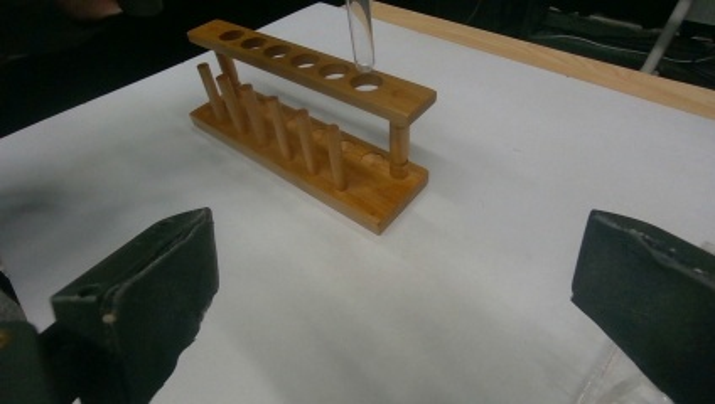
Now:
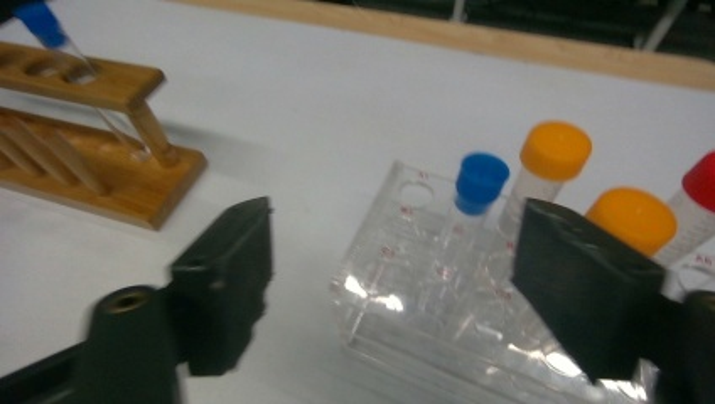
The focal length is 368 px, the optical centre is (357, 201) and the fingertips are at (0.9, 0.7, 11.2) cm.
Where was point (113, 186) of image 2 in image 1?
[349, 183]
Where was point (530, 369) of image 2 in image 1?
out of view
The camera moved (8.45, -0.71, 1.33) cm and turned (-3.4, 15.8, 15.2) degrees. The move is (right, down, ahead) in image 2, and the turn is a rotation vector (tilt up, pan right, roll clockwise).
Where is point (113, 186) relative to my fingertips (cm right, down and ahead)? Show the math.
Same point in image 1: (349, 183)
Lens distortion: small
Without the rotation = (349, 183) rotated by (3.4, -15.8, -15.2) degrees = (237, 177)
Disparity in x = 237 - 113 = 124 px
Pixels from centre = 237 - 357 = -120 px
Depth = (focal length × move right - pixels from centre × move ahead) / disparity = (368 × 8.45 - (-120) × 1.33) / 124 = (3109.6 - (-159.6)) / 124 = 3269.2 / 124 = 26.4 cm
Right of the camera = (x - centre x) × depth / focal length = (113 - 357) × 26.4 / 368 = -17.5 cm
Down from the camera = (y - centre y) × depth / focal length = (186 - 201) × 26.4 / 368 = -1.1 cm
Offset = (right, down, depth) - fingertips = (-17.5, -1.1, 26.4) - (0.9, 0.7, 11.2) = (-18.4, -1.8, 15.2) cm
Between the fingers? no
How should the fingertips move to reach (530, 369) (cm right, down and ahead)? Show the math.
Same point in image 1: out of view, so can't triangulate
Depth ≈ 12.9 cm
Right of the camera = (x - centre x) × depth / focal length = (530 - 357) × 12.9 / 368 = 6.1 cm
Down from the camera = (y - centre y) × depth / focal length = (369 - 201) × 12.9 / 368 = 5.9 cm
Offset = (right, down, depth) - fingertips = (6.1, 5.9, 12.9) - (0.9, 0.7, 11.2) = (5.2, 5.2, 1.7) cm
Between the fingers? no
